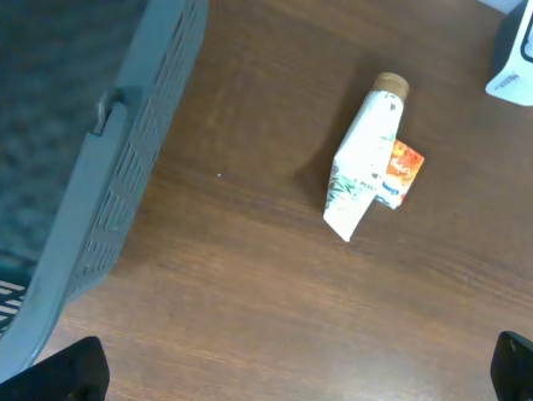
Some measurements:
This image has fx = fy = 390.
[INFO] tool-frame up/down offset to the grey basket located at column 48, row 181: down by 81 mm
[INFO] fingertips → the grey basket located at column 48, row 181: 445 mm
